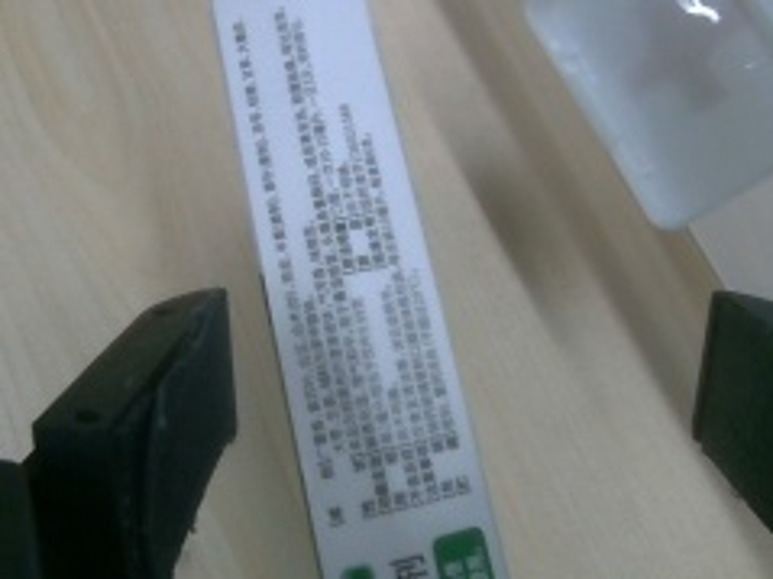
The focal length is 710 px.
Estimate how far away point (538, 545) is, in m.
0.197
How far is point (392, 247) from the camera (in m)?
0.115
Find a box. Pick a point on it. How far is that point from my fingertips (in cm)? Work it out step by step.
Where the fingertips would meet: pixel (455, 325), depth ≈ 11.2 cm
Box: pixel (357, 334), depth ≈ 11.1 cm
Forward = object depth − fingertip depth = 11.1 − 11.2 = -0.1 cm
Right of the fingertips ≈ -1.6 cm
Down from the fingertips ≈ 0.1 cm
Total distance = √(forward² + right² + down²) = √((-0.1)² + (-1.6)² + 0.1²) = 1.6 cm
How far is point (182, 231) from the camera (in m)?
0.208
